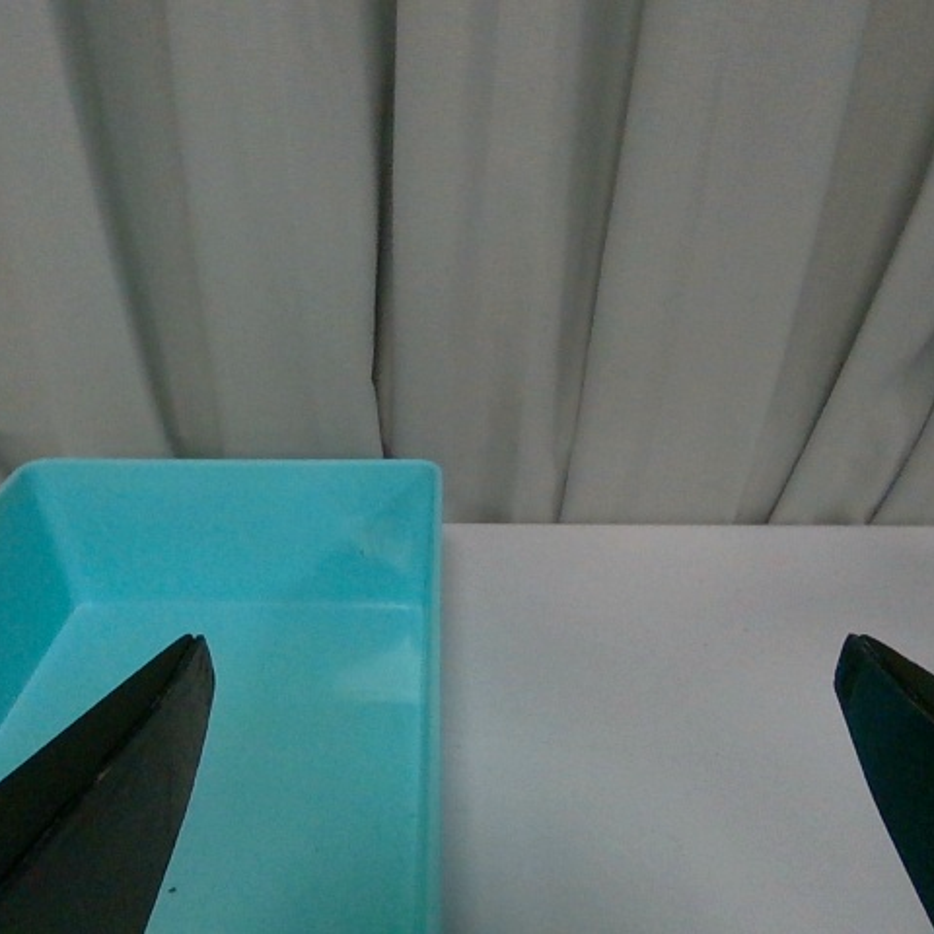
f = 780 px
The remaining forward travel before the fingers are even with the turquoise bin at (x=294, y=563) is 306 mm.
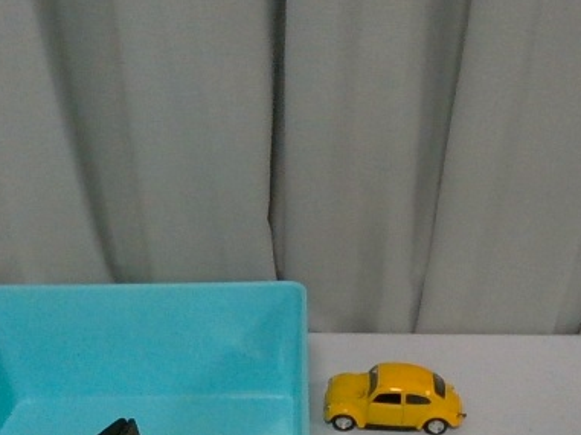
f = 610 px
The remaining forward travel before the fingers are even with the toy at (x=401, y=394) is 271 mm.
